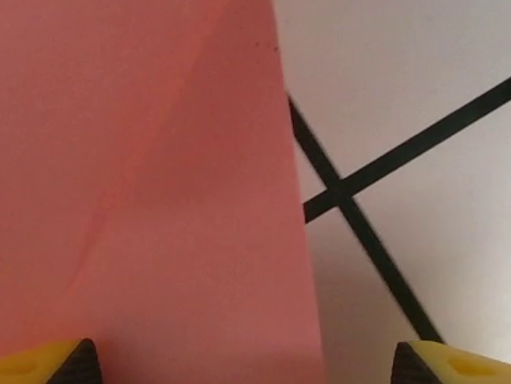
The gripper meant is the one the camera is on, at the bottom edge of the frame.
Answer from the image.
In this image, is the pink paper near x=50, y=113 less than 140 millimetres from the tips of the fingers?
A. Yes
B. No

A

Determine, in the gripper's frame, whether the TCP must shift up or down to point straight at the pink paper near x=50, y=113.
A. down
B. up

B

